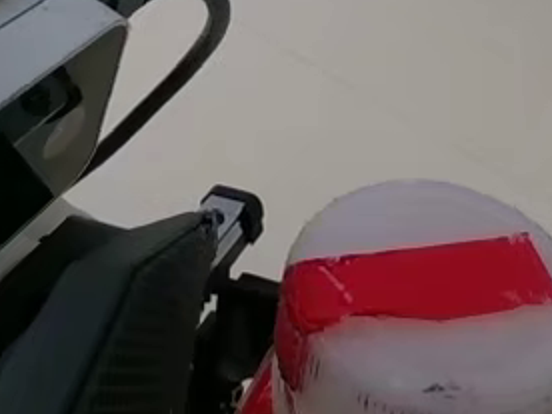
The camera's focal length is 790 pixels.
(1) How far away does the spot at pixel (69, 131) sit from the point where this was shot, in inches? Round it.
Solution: 5
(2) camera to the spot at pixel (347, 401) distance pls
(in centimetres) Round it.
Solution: 10
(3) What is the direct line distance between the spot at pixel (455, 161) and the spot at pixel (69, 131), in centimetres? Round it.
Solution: 29
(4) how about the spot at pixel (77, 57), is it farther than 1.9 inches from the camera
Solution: Yes
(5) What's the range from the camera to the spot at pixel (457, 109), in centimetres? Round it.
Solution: 43
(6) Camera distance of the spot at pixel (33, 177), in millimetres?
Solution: 132
